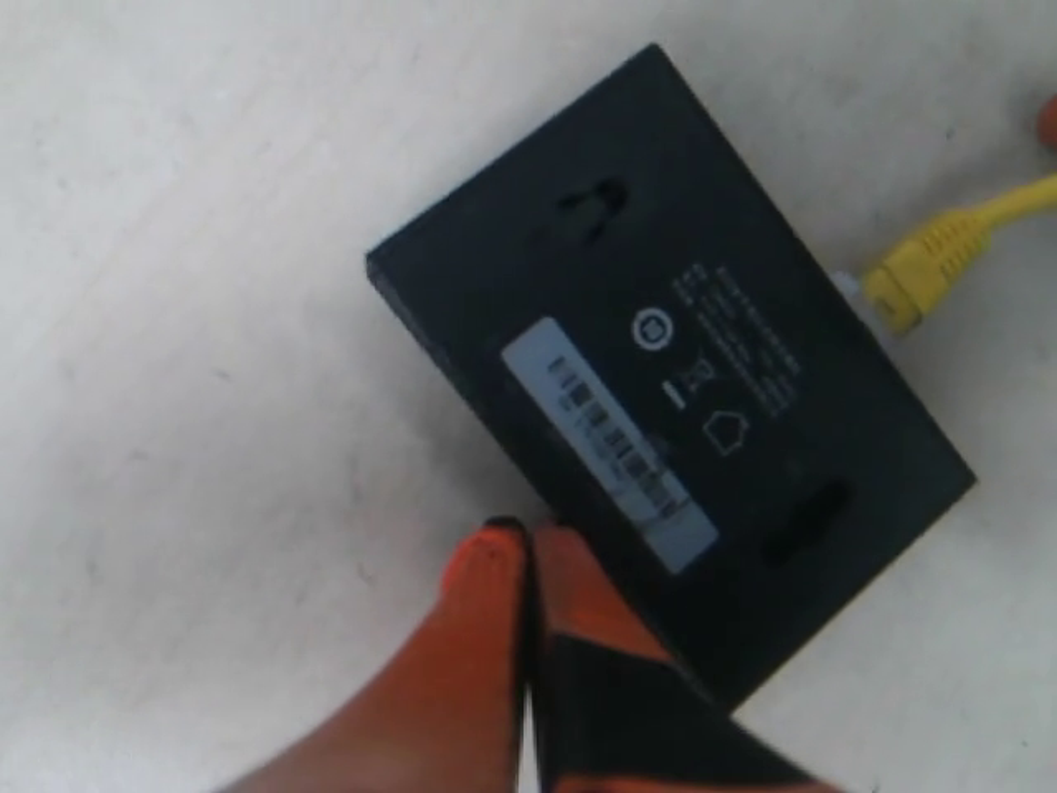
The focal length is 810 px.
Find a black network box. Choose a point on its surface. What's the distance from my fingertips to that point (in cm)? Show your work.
Where the fingertips would meet: at (536, 577), depth ≈ 12.0 cm
Black network box: at (661, 331), depth ≈ 11.0 cm
Forward = object depth - fingertip depth = 11.0 - 12.0 = -1.0 cm
Right of the fingertips ≈ 1.7 cm
Down from the fingertips ≈ -3.6 cm
Total distance = √(forward² + right² + down²) = √((-1.0)² + 1.7² + (-3.6)²) = 4.1 cm
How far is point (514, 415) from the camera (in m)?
0.11
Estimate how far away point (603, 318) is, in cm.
10.9
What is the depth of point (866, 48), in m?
0.15
